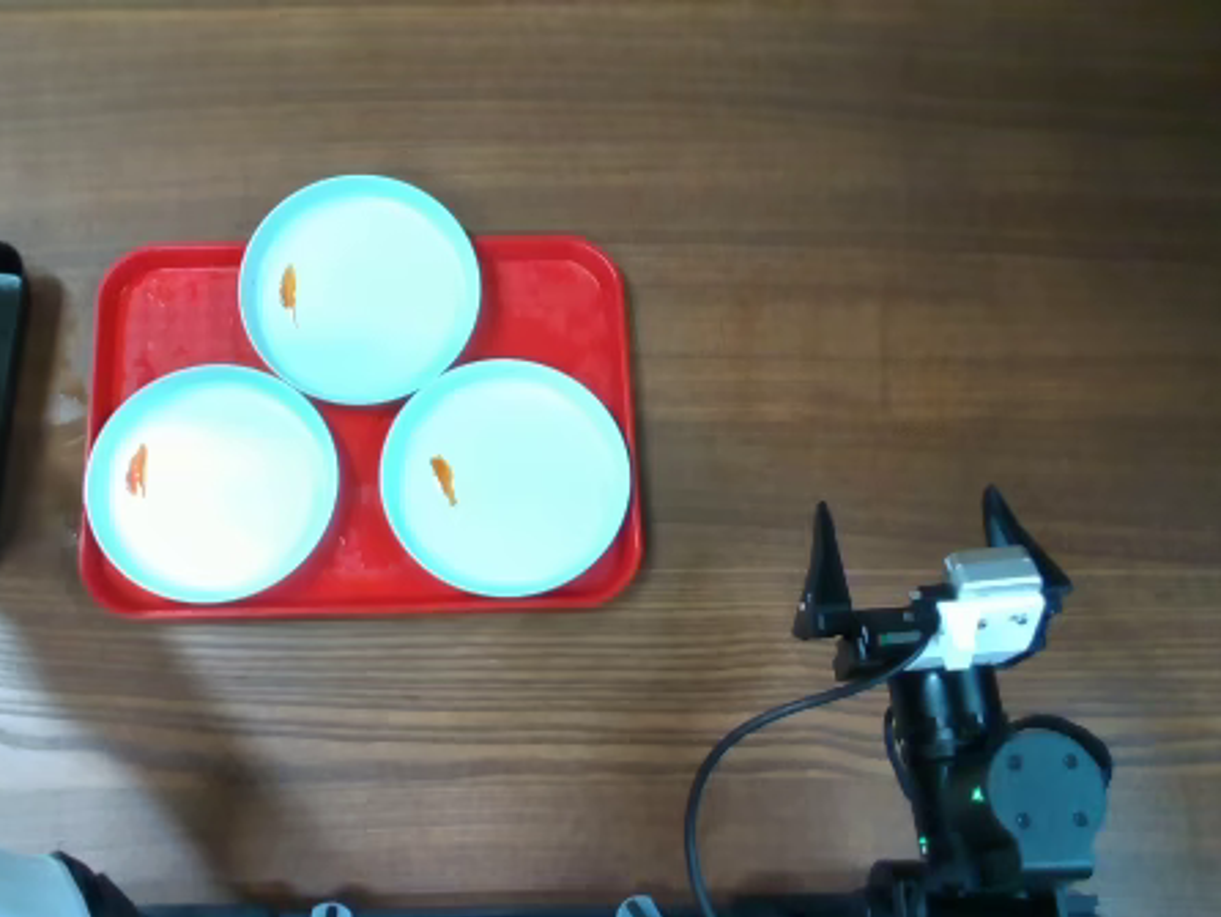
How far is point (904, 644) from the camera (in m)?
0.683
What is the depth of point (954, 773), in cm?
63.5
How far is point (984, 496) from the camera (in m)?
0.744
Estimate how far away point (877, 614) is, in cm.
68.8
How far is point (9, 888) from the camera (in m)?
0.615
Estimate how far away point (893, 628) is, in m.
0.685
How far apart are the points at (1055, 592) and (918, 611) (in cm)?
7.9
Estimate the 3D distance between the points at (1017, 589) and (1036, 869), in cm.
18.8
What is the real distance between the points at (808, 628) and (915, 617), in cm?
5.8
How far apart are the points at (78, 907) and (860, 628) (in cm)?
45.2
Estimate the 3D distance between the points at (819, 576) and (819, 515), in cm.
4.6
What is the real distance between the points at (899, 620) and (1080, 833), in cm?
14.5
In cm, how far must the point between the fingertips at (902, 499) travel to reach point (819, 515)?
5.4
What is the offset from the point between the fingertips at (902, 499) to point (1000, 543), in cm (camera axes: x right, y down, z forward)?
5.7, 2.6, -0.5
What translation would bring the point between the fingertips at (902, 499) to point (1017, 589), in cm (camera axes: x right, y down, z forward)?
5.5, 5.1, -3.1
